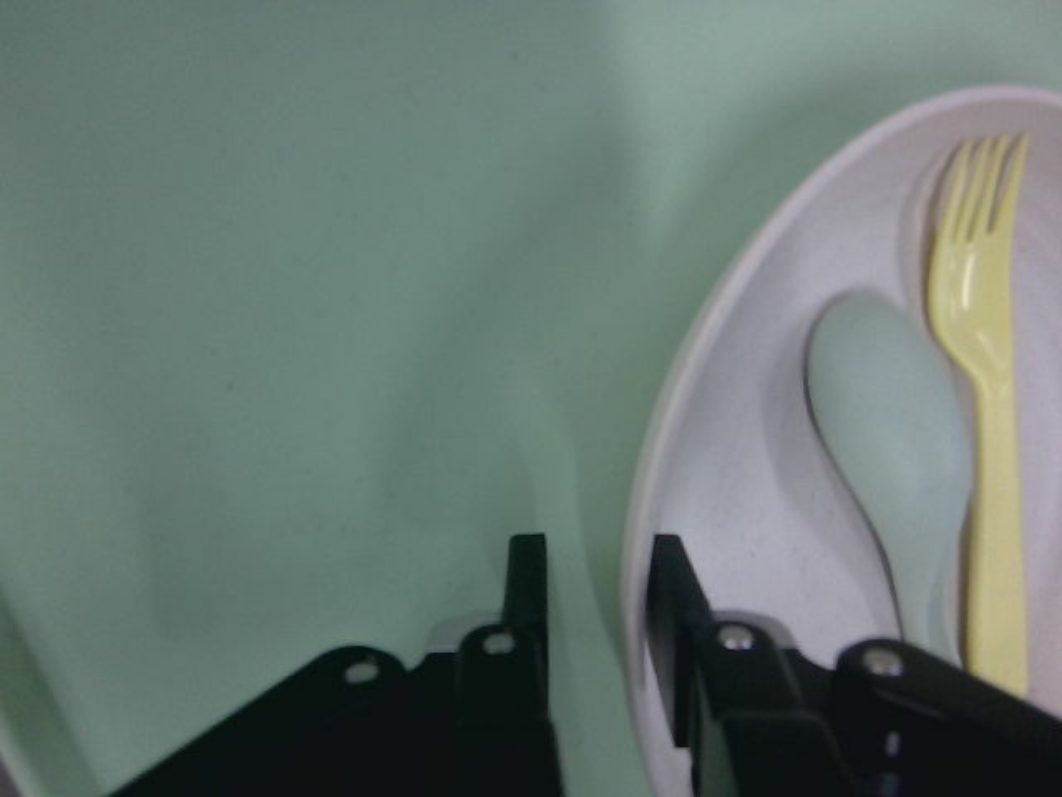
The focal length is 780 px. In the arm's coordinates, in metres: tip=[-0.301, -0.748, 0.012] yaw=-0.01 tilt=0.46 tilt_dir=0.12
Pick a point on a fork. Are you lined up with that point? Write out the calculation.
Fork: pixel (968, 286)
Spot straight below the gripper: (600, 584)
Error right in the image ~ 0.096 m
Error up in the image ~ 0.059 m
Image right, in the arm's axes = (cos(yaw), sin(yaw)) = (cos(-0.01), sin(-0.01)) = (1.000, -0.010)
Image up, in the arm's axes = (-sin(yaw), cos(yaw)) = (0.010, 1.000)
Move = error right * image right + error up * image up = 0.096 * (1.000, -0.010) + 0.059 * (0.010, 1.000) = (0.097, 0.058) m
Target = tip + move = (-0.301, -0.748) + (0.097, 0.058) = (-0.204, -0.690) m
Length of the move = sqrt(0.097**2 + 0.058**2) = 0.113 m
Lined up (within 0.02 m)? 0.113 >= 0.02, so no
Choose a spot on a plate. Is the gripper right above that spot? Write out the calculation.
Plate: pixel (739, 480)
Spot straight below the gripper: (600, 584)
Error right in the image ~ 0.037 m
Error up in the image ~ 0.017 m
Image right, in the arm's axes = (cos(yaw), sin(yaw)) = (cos(-0.01), sin(-0.01)) = (1.000, -0.010)
Image up, in the arm's axes = (-sin(yaw), cos(yaw)) = (0.010, 1.000)
Move = error right * image right + error up * image up = 0.037 * (1.000, -0.010) + 0.017 * (0.010, 1.000) = (0.037, 0.017) m
Target = tip + move = (-0.301, -0.748) + (0.037, 0.017) = (-0.264, -0.731) m
Length of the move = sqrt(0.037**2 + 0.017**2) = 0.041 m
Lined up (within 0.02 m)? 0.041 >= 0.02, so no
